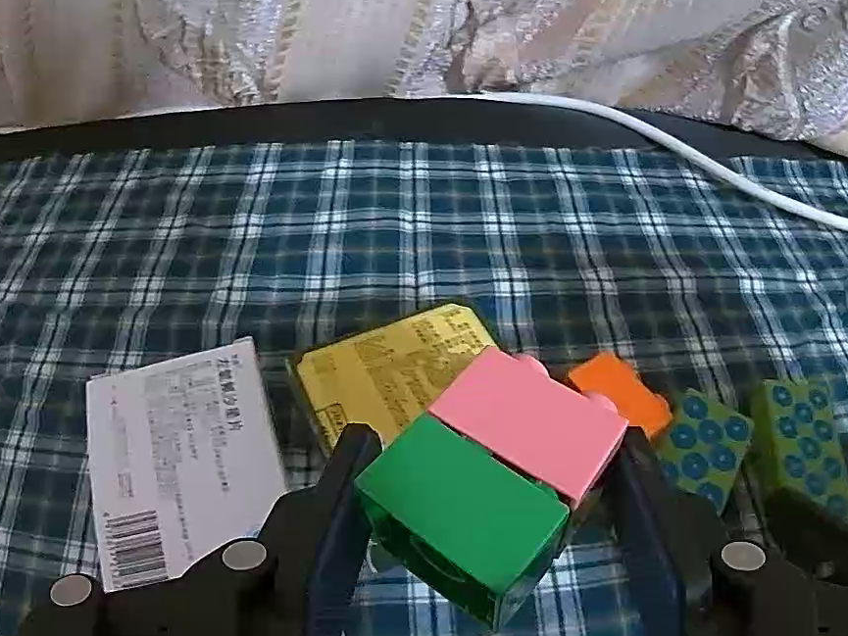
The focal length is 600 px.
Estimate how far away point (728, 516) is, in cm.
18.7
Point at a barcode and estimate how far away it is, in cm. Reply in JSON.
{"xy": [135, 549], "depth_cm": 13.7}
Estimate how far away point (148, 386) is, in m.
0.17
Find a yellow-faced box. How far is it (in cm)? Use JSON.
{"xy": [391, 378], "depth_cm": 17.5}
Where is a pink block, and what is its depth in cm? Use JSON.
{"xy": [533, 417], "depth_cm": 10.5}
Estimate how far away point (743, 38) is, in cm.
27.7
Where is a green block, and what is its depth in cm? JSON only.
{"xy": [465, 515], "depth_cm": 9.2}
